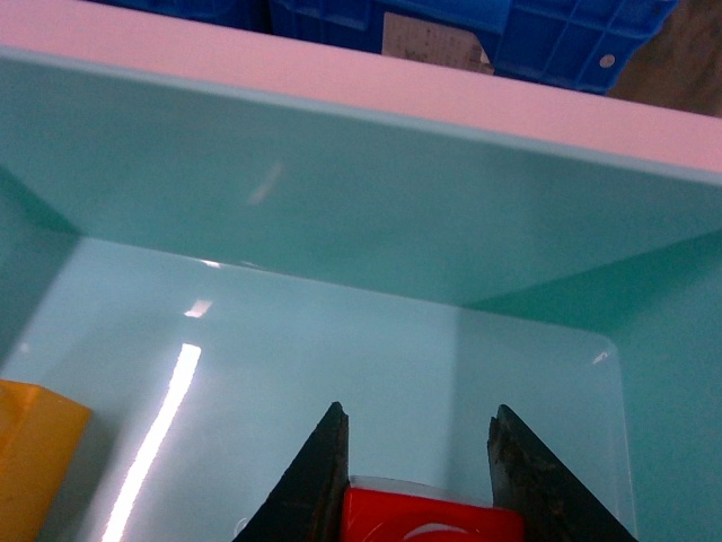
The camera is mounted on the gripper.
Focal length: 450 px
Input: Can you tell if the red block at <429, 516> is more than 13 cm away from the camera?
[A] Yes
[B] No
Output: [B] No
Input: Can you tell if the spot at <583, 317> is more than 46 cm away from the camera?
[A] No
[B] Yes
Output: [A] No
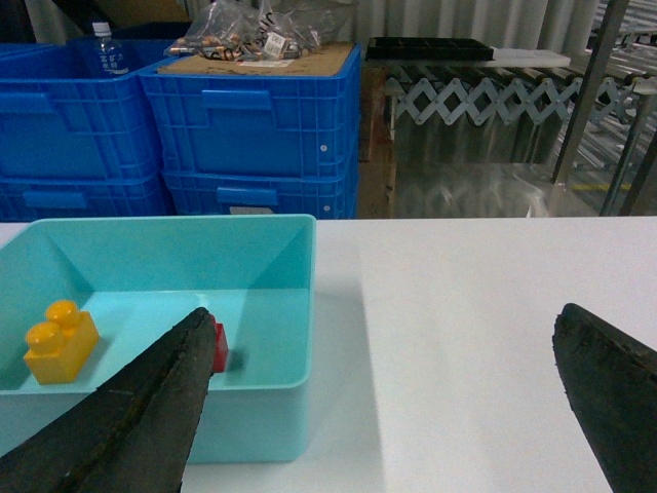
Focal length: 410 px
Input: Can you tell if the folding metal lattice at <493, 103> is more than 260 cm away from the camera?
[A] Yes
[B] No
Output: [B] No
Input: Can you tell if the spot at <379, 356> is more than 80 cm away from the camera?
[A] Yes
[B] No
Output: [B] No
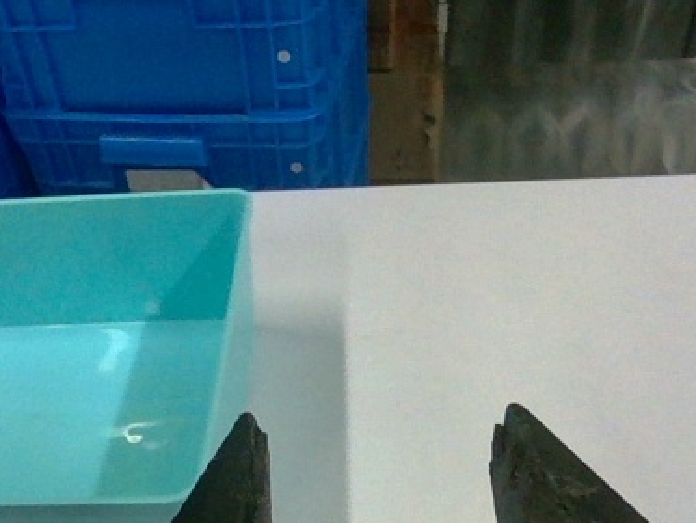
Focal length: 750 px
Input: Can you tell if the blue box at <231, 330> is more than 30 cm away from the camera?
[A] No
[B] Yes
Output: [B] Yes
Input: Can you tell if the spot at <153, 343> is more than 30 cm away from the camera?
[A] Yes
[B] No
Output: [A] Yes
